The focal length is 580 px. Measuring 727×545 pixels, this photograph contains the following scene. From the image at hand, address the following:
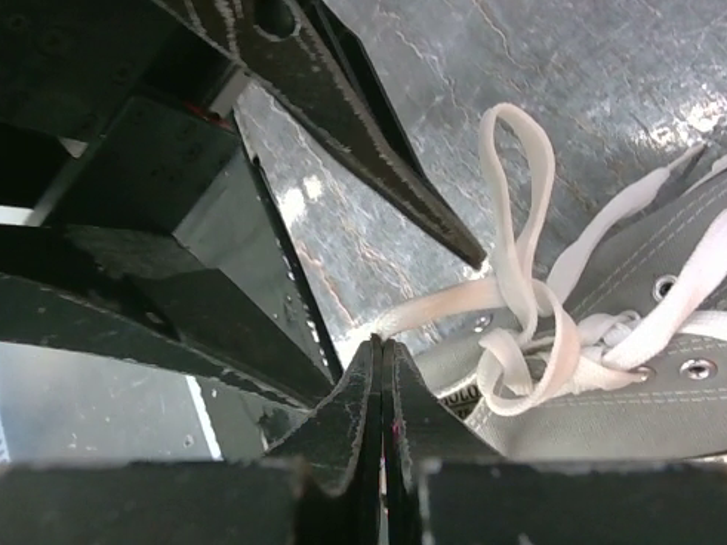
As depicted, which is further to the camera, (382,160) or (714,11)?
(714,11)

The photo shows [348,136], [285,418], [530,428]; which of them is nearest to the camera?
[348,136]

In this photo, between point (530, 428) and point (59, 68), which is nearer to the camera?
point (59, 68)

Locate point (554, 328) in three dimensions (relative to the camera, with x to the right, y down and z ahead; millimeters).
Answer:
(56, 16, 168)

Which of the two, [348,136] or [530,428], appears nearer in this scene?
[348,136]

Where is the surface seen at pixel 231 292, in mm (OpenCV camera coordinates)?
(-40, 6, 178)

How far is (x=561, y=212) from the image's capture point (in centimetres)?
23.6

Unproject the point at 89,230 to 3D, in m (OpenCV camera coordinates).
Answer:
(-0.071, -0.011, 0.153)

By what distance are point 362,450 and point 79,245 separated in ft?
0.31

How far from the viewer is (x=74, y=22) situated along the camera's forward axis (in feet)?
0.36

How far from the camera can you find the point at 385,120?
6.31 inches

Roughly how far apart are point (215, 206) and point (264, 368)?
0.823 feet

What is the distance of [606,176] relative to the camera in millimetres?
224

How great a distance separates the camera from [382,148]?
0.431 feet

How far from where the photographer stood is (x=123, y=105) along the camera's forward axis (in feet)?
0.44

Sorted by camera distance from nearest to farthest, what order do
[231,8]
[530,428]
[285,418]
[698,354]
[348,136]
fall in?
[231,8] < [348,136] < [698,354] < [530,428] < [285,418]

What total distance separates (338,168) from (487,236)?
10.0 cm

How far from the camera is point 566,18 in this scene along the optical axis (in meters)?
0.23

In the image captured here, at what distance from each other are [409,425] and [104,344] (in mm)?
81

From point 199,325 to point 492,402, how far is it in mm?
84

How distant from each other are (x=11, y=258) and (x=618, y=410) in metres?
0.17

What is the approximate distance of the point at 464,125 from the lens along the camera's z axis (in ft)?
0.87

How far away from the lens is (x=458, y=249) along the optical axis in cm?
14.5
